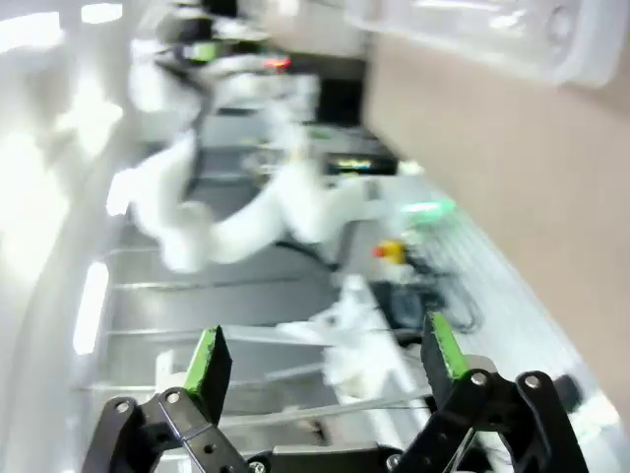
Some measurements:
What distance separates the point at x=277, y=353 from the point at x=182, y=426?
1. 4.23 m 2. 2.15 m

1.

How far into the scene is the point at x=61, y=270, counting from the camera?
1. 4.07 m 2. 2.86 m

2.

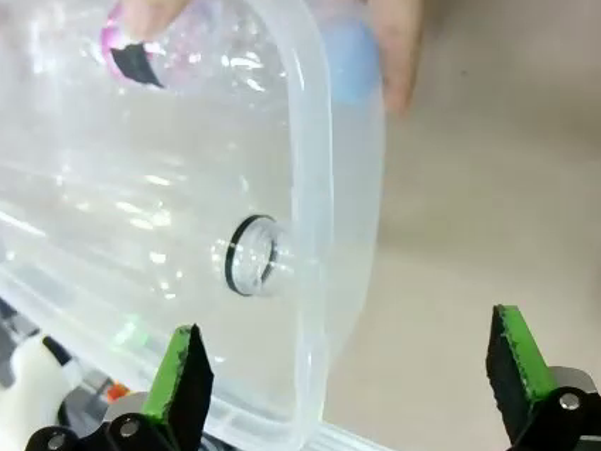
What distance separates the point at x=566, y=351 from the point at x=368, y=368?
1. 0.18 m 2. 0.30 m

1.

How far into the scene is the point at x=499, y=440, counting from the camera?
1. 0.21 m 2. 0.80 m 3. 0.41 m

3.

